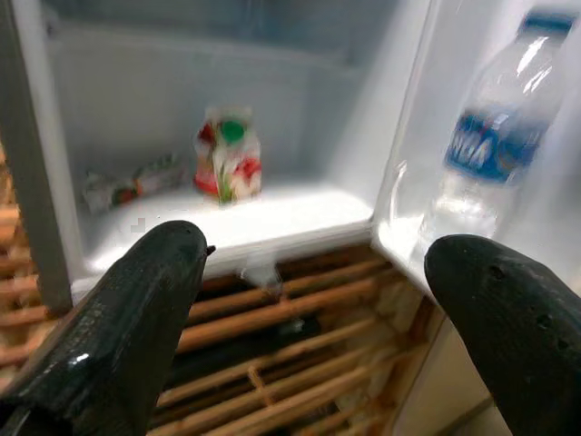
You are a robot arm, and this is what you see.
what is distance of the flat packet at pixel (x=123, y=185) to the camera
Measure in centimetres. Maybe 42.9 cm.
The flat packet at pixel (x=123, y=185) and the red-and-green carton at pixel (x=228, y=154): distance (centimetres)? approx 12.9 cm
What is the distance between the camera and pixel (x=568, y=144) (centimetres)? 28.1 cm from the camera.
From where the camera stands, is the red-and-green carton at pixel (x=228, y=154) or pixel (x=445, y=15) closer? Pretty sure it's pixel (x=445, y=15).
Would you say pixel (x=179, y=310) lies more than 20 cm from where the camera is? Nope
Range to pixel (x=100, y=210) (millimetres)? Roughly 408 mm.
